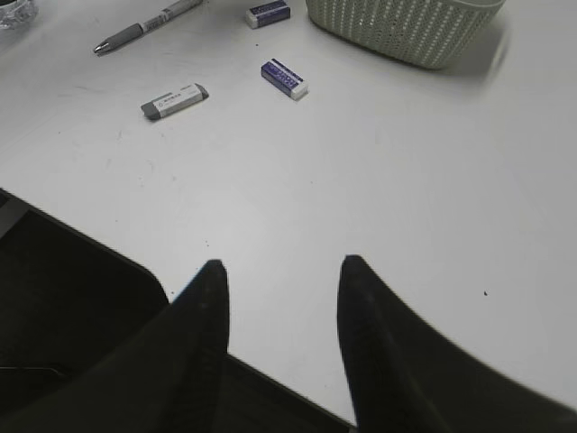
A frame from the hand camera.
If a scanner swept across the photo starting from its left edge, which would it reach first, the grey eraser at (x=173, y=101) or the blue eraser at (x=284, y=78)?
the grey eraser
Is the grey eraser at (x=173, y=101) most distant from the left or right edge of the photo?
right
